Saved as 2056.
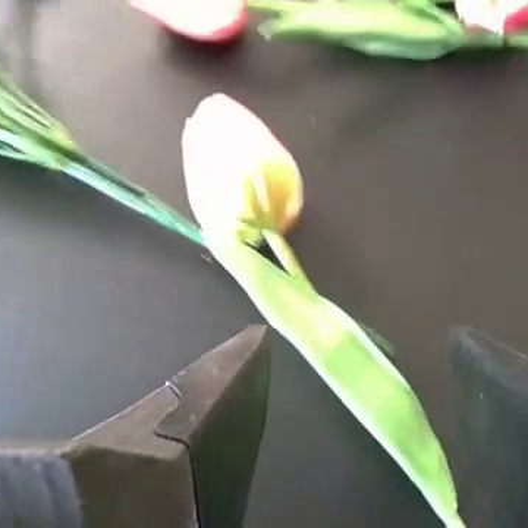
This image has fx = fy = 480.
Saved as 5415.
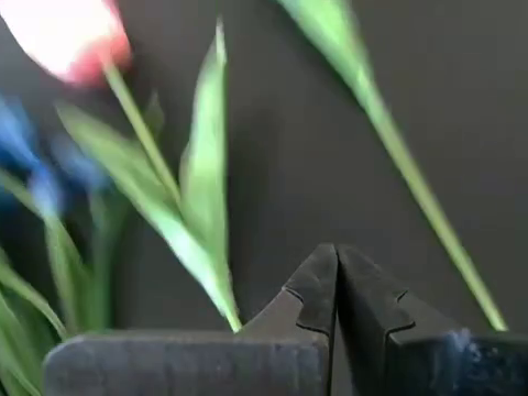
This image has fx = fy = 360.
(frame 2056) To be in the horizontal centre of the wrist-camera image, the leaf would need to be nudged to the left.
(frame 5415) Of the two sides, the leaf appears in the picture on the left.
